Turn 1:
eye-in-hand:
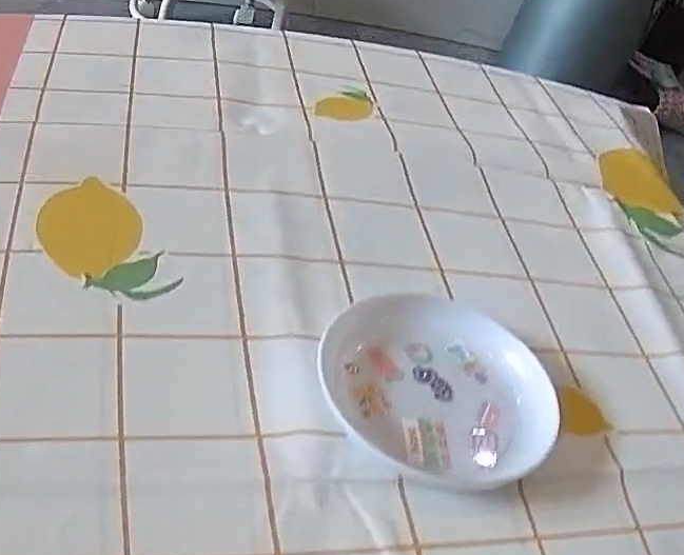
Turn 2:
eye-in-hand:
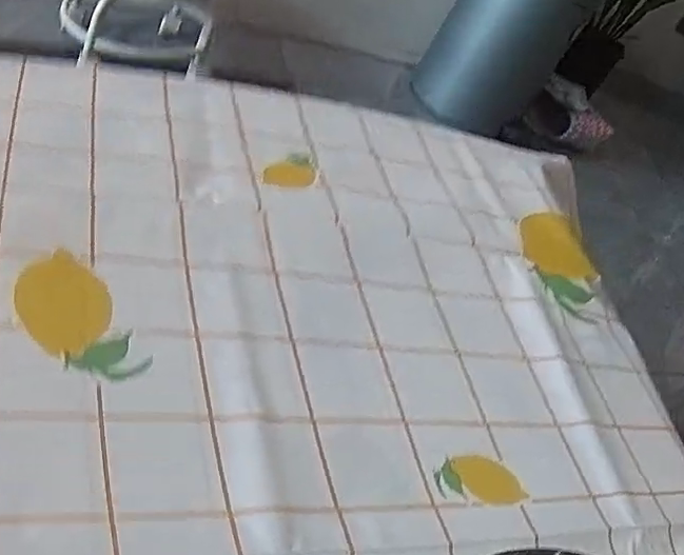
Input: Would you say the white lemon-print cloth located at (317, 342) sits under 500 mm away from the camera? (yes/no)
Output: Yes
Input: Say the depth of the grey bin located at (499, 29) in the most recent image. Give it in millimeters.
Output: About 1416 mm
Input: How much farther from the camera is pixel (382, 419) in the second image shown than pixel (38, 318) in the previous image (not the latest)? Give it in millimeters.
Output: 83 mm
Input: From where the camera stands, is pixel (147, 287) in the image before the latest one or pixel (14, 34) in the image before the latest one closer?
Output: Pixel (147, 287) in the image before the latest one
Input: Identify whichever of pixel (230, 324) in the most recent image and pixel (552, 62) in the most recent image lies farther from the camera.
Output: Pixel (552, 62) in the most recent image
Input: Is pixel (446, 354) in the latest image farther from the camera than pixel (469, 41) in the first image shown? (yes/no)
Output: No
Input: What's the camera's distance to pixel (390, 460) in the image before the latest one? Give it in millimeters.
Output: About 253 mm
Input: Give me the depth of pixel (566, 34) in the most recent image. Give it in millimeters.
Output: About 1414 mm
